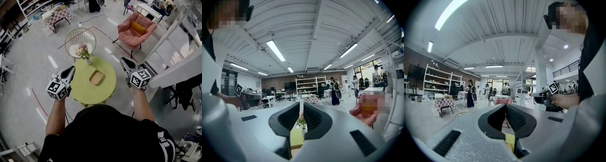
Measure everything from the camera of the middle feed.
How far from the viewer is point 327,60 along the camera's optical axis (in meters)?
3.449

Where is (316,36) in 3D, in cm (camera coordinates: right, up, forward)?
(42.4, 137.1, 118.5)

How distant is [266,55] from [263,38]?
35.32 inches

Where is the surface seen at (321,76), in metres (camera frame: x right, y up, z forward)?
(1.947, 0.457, 4.850)

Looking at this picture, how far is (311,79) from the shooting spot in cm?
479.1

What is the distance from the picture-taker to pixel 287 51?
210.8 cm

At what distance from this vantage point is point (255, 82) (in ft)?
13.723

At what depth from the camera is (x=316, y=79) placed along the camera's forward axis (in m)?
4.701

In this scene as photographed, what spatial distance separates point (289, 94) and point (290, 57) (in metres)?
3.764

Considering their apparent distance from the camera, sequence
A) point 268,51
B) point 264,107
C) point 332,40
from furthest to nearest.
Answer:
point 264,107
point 268,51
point 332,40

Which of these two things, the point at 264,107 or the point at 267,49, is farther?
the point at 264,107

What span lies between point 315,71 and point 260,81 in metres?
6.296

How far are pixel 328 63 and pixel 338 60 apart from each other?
0.787m

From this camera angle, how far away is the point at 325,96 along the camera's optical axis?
10.620ft

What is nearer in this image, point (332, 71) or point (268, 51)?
point (268, 51)

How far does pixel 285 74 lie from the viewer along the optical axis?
15.948 feet

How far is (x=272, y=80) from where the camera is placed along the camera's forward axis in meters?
4.872

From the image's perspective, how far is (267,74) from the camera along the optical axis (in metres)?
4.356

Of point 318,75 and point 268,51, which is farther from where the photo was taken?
point 318,75

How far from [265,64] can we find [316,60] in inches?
145.12

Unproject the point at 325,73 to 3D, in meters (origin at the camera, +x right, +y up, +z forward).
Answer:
(2.342, 0.772, 4.895)

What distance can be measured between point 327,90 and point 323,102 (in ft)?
2.751

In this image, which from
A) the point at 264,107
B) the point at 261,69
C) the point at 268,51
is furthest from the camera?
the point at 261,69
